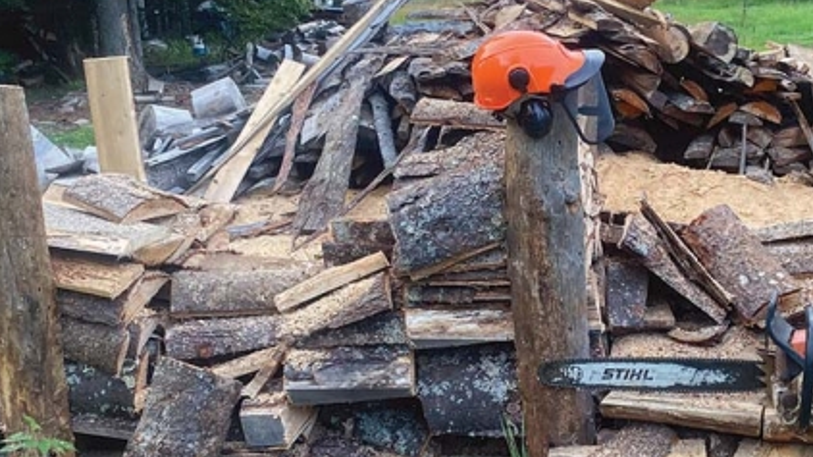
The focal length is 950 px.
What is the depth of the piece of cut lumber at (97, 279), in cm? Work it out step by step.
Edges: (50, 261), (143, 274)
Physical size: about 39.1 cm
Size in pixels = sqrt((143 - 50)^2 + (274 - 261)^2) = 94 px
Depth = focal length * physical size / size in pixels = 950 * 39.1 / 94 = 395.2 cm
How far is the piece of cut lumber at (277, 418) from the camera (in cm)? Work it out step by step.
Edges: (238, 415), (316, 415)
Physical size: about 31.1 cm
Size in pixels = 316 - 238 = 78 px
Depth = focal length * physical size / size in pixels = 950 * 31.1 / 78 = 378.8 cm
